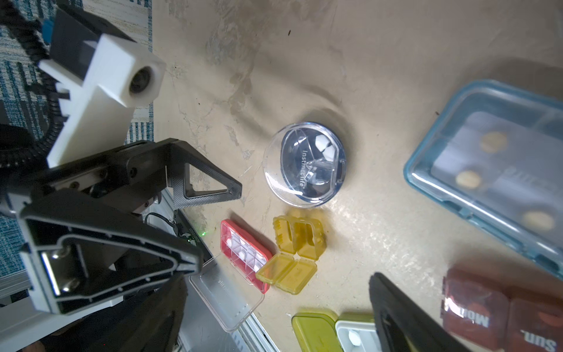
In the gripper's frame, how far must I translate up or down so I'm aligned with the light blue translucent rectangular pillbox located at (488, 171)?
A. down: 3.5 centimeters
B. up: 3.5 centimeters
B. up: 3.5 centimeters
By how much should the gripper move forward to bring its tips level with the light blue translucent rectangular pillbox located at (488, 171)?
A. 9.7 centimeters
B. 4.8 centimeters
B. 4.8 centimeters
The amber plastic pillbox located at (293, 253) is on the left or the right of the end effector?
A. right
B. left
A. right
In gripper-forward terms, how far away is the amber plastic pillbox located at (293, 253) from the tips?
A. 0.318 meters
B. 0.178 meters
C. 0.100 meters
C. 0.100 meters
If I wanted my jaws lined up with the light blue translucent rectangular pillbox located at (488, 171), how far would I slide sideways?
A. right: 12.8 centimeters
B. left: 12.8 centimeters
A. right: 12.8 centimeters
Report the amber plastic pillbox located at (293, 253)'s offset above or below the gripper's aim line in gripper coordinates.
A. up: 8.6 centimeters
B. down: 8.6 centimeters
B. down: 8.6 centimeters
